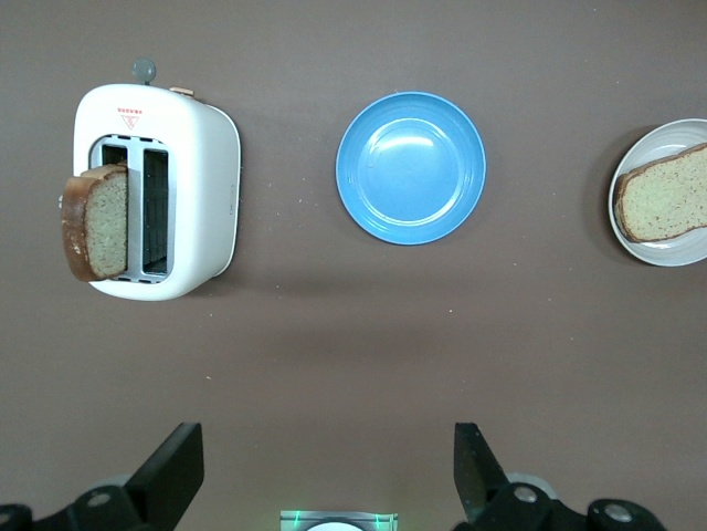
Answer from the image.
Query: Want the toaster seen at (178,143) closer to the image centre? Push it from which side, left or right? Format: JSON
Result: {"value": "left"}
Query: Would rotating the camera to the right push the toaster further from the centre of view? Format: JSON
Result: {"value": "yes"}
